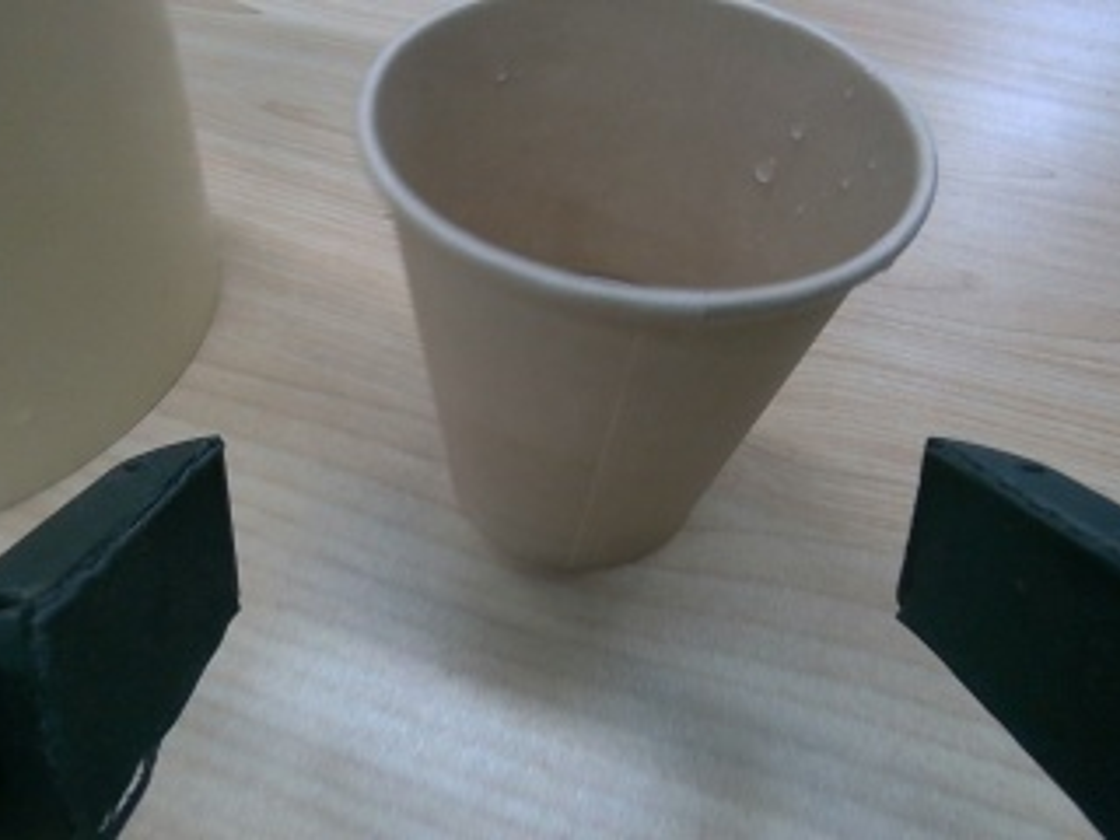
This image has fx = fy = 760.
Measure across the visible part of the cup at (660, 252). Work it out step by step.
Physical span: about 6.5 cm
Edge pixels: (419, 317), (932, 179)
Apparent span = sqrt((932 - 419)^2 + (317 - 179)^2) = 531 px
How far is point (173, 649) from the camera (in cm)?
7.5
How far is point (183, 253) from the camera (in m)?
0.166
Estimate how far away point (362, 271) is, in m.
0.197
